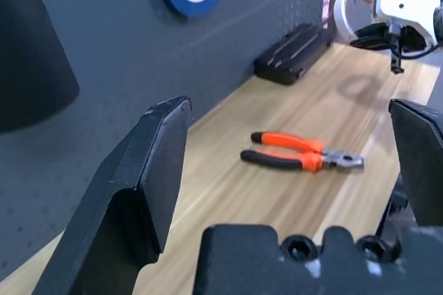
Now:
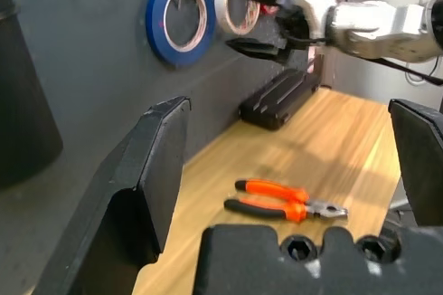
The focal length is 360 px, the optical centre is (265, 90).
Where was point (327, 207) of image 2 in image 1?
[344, 157]
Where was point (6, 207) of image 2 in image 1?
[29, 155]
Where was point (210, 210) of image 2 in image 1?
[227, 161]
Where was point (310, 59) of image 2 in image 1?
[325, 17]
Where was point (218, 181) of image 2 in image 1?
[234, 134]
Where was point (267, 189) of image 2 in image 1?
[282, 141]
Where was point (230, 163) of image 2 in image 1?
[246, 117]
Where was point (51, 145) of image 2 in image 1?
[66, 86]
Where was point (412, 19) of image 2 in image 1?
moved
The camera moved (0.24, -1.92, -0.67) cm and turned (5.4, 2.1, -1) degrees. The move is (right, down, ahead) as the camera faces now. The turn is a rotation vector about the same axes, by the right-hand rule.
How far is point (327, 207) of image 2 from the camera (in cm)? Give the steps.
Same point in image 1: (344, 157)
Lens distortion: small
Corrected for the turn = (344, 157) rotated by (-5.4, -2.1, 1) degrees = (330, 193)
Shift in y = 193 - 207 = -14 px
Pixels from centre = 193 - 90 = 103 px
Depth = (focal length * move down - pixels from centre * move ahead) / shift = (360 * (-1.92) - 103 * (-0.67)) / (-14) = (-691.2 - (-69.01)) / (-14) = -622.19 / (-14) = 44.4 cm
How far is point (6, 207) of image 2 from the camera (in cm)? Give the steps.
Same point in image 1: (29, 155)
Lens distortion: small
Corrected for the turn = (29, 155) rotated by (-5.4, -2.1, 1) degrees = (3, 188)
Shift in y = 188 - 207 = -19 px
Pixels from centre = 188 - 90 = 98 px
Depth = (focal length * move down - pixels from centre * move ahead) / shift = (360 * (-1.92) - 98 * (-0.67)) / (-19) = (-691.2 - (-65.66)) / (-19) = -625.54 / (-19) = 32.9 cm
